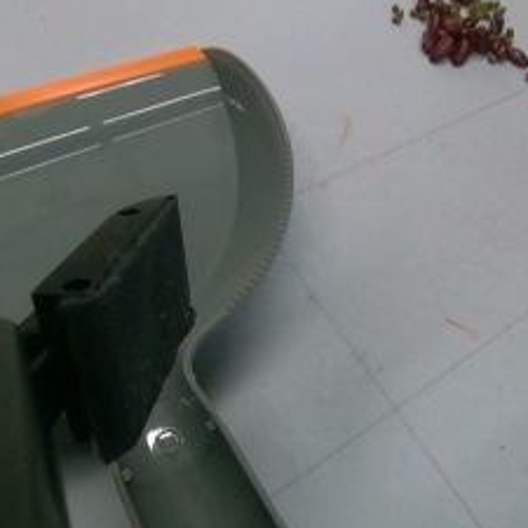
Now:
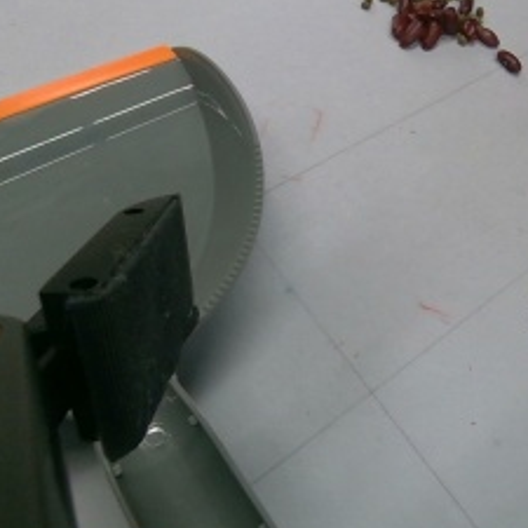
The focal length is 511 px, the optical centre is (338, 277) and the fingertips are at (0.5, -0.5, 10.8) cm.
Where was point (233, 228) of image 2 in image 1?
[256, 232]
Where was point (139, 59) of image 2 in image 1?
[166, 59]
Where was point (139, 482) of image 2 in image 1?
[150, 490]
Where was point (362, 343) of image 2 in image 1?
[386, 357]
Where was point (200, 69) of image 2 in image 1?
[230, 70]
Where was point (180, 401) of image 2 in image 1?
[197, 404]
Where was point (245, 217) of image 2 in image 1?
[270, 222]
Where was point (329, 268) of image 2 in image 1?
[354, 278]
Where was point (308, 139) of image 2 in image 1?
[335, 146]
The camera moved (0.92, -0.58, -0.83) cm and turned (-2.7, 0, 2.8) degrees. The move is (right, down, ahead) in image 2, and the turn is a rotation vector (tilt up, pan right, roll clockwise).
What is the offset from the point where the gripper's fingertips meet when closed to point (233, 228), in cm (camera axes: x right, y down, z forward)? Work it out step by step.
Same point in image 1: (256, 232)
Lens distortion: small
Corrected for the turn = (256, 232) rotated by (2.7, 0, -2.8) degrees = (253, 212)
Disparity in x = 253 − 233 = 20 px
Pixels from centre = 253 − 338 = -85 px
Depth = (focal length × move right − pixels from centre × move ahead) / disparity = (511 × 0.92 − (-85) × (-0.83)) / 20 = (470.12 − 70.55) / 20 = 399.57 / 20 = 20.0 cm
Right of the camera = (x − centre x) × depth / focal length = (233 − 338) × 20.0 / 511 = -4.1 cm
Down from the camera = (y − centre y) × depth / focal length = (228 − 277) × 20.0 / 511 = -1.9 cm
From the fingertips = (right, down, depth) − fingertips = (-4.1, -1.9, 20.0) − (0.5, -0.5, 10.8) = (-4.6, -1.4, 9.2) cm
Would closing now pinch that exact spot? no
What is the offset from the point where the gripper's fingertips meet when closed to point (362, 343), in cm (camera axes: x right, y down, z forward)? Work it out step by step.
Same point in image 1: (386, 357)
Lens distortion: small
Corrected for the turn = (386, 357) rotated by (2.7, 0, -2.8) degrees = (389, 330)
Disparity in x = 389 − 362 = 27 px
Pixels from centre = 389 − 338 = 51 px
Depth = (focal length × move right − pixels from centre × move ahead) / disparity = (511 × 0.92 − 51 × (-0.83)) / 27 = (470.12 − (-42.33)) / 27 = 512.45 / 27 = 19.0 cm
Right of the camera = (x − centre x) × depth / focal length = (362 − 338) × 19.0 / 511 = 0.9 cm
Down from the camera = (y − centre y) × depth / focal length = (343 − 277) × 19.0 / 511 = 2.5 cm
From the fingertips = (right, down, depth) − fingertips = (0.9, 2.5, 19.0) − (0.5, -0.5, 10.8) = (0.4, 3.0, 8.2) cm
Would closing now pinch that exact spot? no
